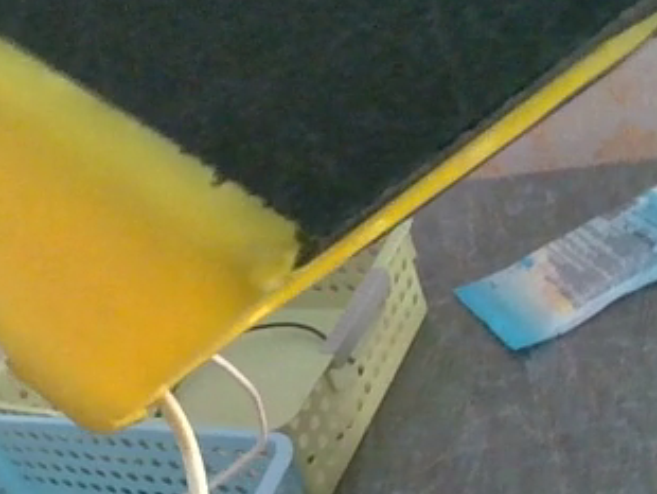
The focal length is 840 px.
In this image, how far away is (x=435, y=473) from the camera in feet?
1.603

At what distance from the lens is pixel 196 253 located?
60mm

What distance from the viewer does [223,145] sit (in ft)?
0.190

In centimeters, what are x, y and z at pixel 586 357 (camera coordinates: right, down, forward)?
(15.3, 6.7, 52.6)

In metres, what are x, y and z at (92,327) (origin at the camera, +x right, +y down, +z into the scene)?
(-0.021, 0.007, 0.071)

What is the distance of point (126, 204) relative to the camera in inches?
2.37

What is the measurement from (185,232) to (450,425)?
1.565 ft

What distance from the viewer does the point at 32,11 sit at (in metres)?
0.059

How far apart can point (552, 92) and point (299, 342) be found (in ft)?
1.925

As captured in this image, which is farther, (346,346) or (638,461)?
(346,346)

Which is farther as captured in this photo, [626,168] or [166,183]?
[626,168]

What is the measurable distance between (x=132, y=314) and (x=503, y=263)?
1.916 feet

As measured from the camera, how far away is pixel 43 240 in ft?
0.219

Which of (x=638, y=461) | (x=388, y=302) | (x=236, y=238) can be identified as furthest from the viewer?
(x=388, y=302)

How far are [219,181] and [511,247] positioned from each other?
608 millimetres

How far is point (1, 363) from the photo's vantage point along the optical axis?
2.028 ft

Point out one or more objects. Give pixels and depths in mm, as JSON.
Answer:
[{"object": "blue-and-white sachet", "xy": [609, 253], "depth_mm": 581}]

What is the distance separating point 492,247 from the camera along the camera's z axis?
0.659 meters
